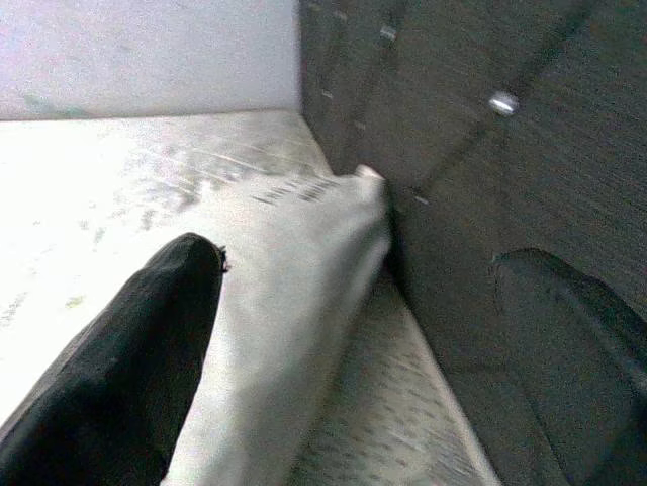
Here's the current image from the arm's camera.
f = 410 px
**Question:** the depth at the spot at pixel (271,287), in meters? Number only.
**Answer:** 0.422

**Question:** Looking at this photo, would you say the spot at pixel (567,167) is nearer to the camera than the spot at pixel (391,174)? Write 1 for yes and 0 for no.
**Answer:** 1

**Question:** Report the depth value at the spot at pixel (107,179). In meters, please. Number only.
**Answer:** 0.958

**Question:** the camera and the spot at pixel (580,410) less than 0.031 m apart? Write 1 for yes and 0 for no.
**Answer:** 0

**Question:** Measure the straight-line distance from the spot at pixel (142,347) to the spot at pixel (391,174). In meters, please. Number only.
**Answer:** 0.575

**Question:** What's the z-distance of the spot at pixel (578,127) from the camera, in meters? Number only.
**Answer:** 0.275

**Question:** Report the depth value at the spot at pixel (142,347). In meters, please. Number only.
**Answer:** 0.063

